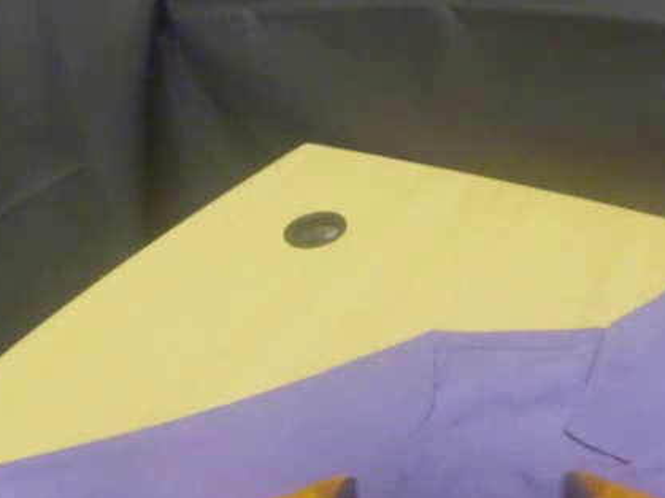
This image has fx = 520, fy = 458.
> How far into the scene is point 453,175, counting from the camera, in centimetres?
~46.2 cm.
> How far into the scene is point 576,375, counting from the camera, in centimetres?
~24.2 cm.
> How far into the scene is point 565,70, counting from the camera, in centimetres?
~35.5 cm.
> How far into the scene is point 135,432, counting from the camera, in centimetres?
~27.5 cm.
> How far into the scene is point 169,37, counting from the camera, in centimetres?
~70.2 cm.
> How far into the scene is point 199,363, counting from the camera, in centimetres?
~32.0 cm.
